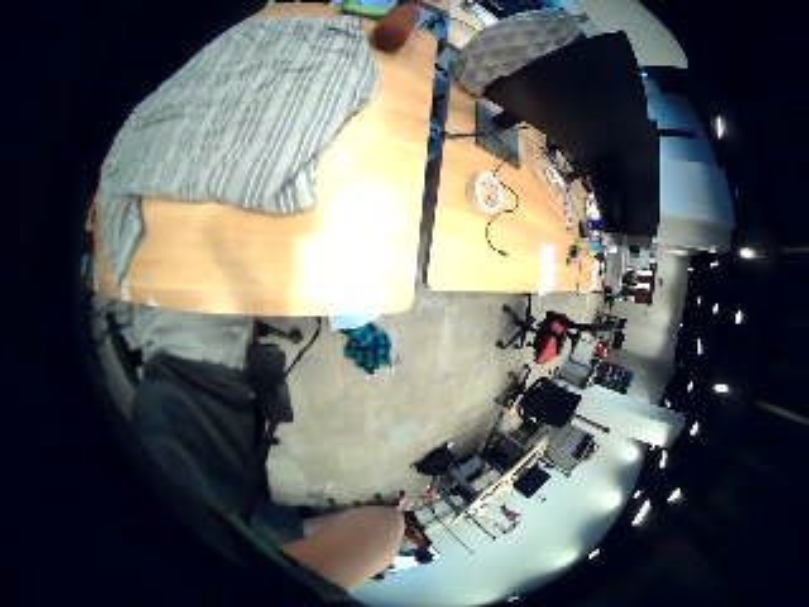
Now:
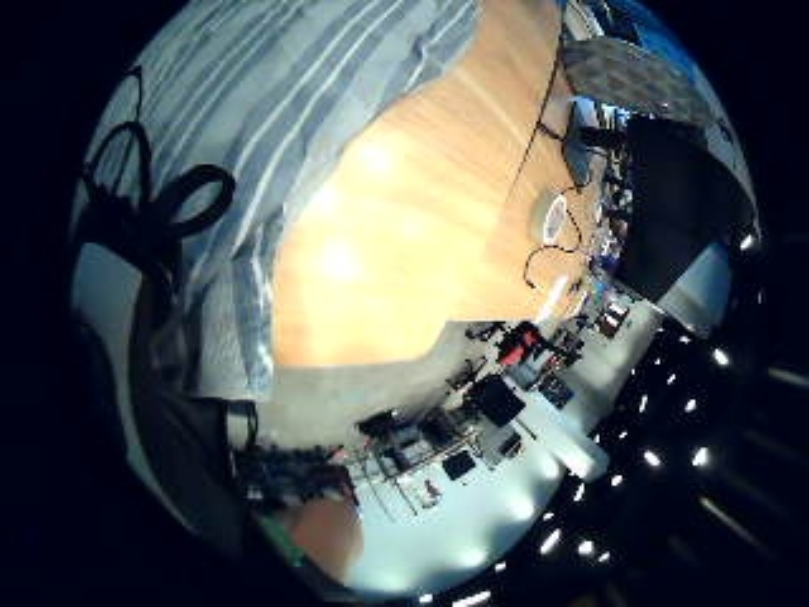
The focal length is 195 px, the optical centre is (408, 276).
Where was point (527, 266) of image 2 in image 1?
[488, 237]
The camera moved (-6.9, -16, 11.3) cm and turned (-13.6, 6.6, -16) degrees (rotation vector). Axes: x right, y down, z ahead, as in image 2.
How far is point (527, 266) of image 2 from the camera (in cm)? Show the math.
Match in image 1: (488, 237)
Lens distortion: too large to triangulate
Depth by eye: about 41.6 cm
